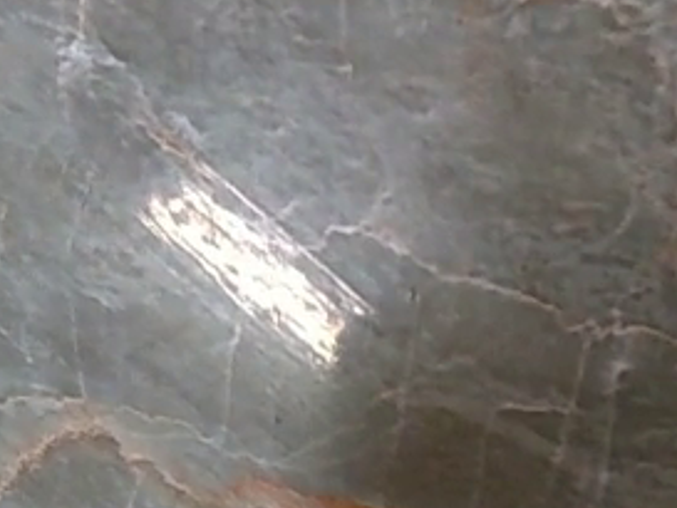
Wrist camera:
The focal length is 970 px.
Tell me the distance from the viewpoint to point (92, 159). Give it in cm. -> 10.5 cm
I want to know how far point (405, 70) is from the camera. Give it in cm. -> 8.8 cm
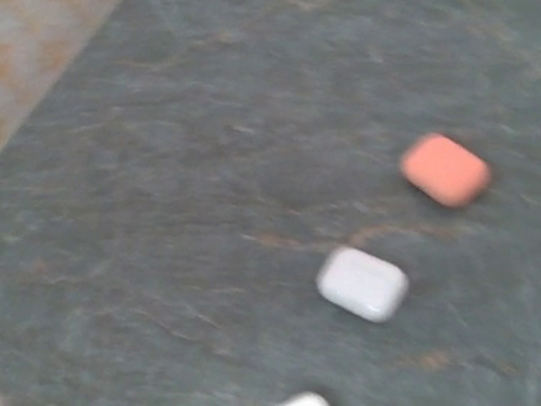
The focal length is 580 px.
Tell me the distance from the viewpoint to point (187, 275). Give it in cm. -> 49.3 cm
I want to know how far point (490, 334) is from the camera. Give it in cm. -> 39.3 cm
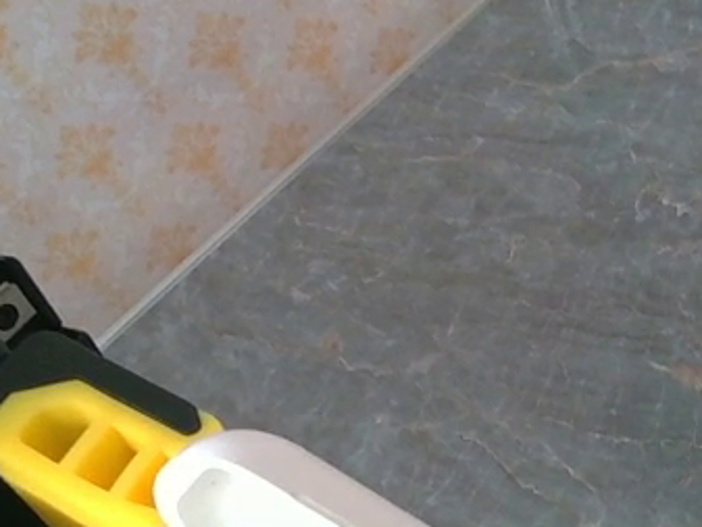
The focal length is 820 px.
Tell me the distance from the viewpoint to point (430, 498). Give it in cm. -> 46.1 cm
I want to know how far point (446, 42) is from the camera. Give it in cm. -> 73.7 cm
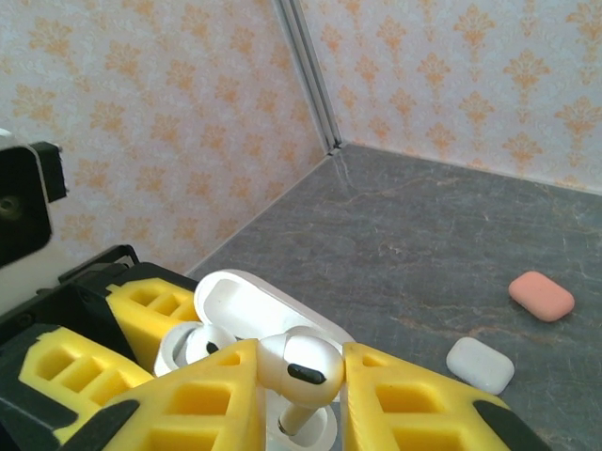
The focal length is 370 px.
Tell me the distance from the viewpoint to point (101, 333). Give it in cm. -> 15.2 cm
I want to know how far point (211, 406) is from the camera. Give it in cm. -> 7.2 cm
